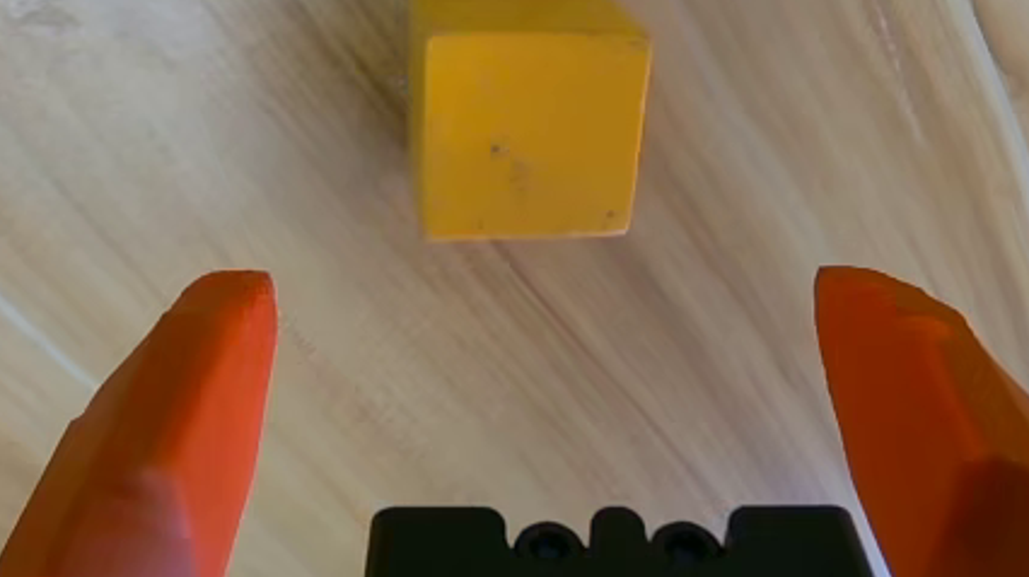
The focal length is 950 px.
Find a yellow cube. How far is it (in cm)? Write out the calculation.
Location: (527, 78)
Edges: (411, 112), (643, 112)
Size in the image = 643 - 411 = 232 px
Real size ≈ 4.2 cm
Depth = focal length * real size / size in the image = 950 * 4.2 / 232 = 17.2 cm
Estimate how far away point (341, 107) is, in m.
0.203
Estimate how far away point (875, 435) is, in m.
0.130
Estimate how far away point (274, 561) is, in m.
0.256
